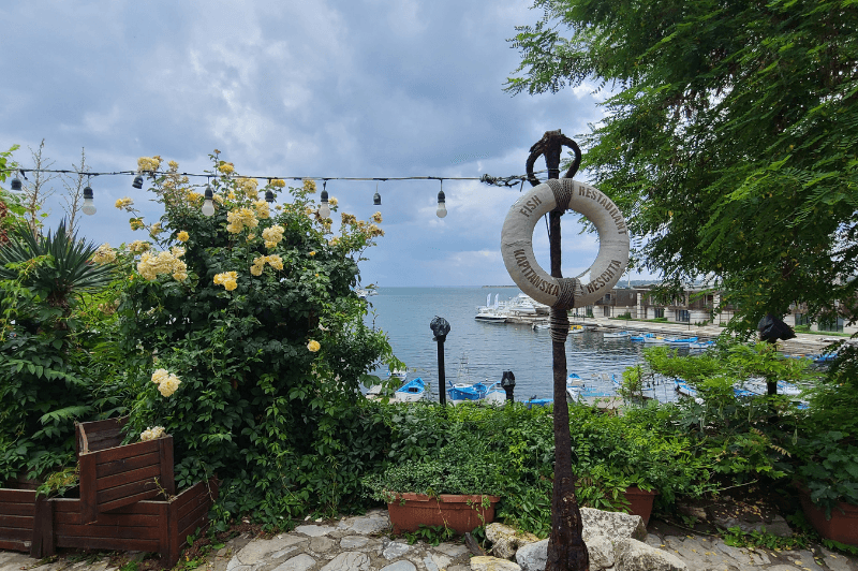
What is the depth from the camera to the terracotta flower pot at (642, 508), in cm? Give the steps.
Opposite edges: (655, 490), (645, 526)
Actual span parallel to the image plane ≈ 22.6 cm
Span in the image = √((655 - 645)² + (526 - 490)²) = 37 px
Focal length ≈ 380 px
Depth = focal length · actual span / span in the image = 380 · 22.6 / 37 = 232.1 cm
